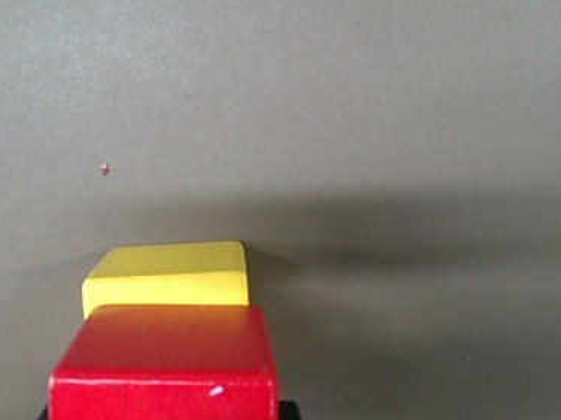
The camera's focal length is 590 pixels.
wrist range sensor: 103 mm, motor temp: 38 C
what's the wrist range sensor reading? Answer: 103 mm
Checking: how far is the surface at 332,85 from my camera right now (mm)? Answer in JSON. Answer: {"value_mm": 213}
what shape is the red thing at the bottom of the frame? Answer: a block, roughly a cube
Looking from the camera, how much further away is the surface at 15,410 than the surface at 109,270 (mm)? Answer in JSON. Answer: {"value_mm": 42}
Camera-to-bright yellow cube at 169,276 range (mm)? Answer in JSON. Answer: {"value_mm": 172}
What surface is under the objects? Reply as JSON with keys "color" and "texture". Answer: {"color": "grey", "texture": "smooth, plain"}
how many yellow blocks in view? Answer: just one
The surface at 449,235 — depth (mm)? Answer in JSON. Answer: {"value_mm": 226}
